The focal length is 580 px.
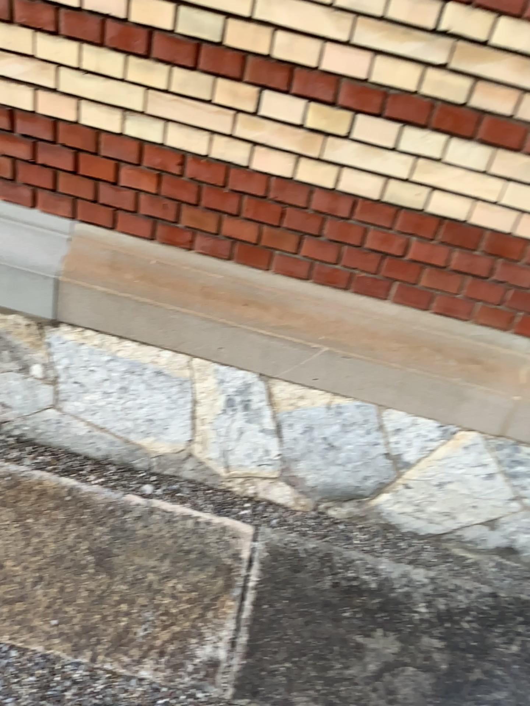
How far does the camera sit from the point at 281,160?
161 cm

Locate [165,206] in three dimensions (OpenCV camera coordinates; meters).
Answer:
(-0.29, -0.41, 1.73)

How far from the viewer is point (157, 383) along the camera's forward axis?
75.8 inches

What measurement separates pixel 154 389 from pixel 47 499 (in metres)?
0.52

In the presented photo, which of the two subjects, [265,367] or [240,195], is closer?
[240,195]

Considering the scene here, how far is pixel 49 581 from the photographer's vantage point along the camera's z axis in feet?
5.56

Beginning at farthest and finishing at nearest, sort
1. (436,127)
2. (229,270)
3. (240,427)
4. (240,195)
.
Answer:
(240,427) → (229,270) → (240,195) → (436,127)

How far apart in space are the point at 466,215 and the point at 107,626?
1.52 metres

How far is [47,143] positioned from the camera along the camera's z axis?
1676 millimetres

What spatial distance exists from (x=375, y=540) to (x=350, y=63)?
1555mm

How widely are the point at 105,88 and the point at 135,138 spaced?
0.15 metres

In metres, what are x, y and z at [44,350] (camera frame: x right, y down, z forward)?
(-0.73, 0.02, 1.92)

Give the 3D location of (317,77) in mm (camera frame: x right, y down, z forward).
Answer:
(138, -692, 1498)

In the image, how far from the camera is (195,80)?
5.05 ft

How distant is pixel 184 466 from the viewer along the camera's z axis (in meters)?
2.09

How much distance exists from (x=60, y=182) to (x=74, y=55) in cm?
35

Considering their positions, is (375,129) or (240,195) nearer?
(375,129)

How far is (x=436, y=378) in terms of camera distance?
1.80 meters

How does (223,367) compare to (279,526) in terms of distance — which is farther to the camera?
(279,526)

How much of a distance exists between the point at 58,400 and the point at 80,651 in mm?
816

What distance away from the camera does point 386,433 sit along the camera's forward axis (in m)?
1.90

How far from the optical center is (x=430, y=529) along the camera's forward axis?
210 cm

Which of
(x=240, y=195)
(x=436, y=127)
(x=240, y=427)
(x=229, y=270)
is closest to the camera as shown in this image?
(x=436, y=127)
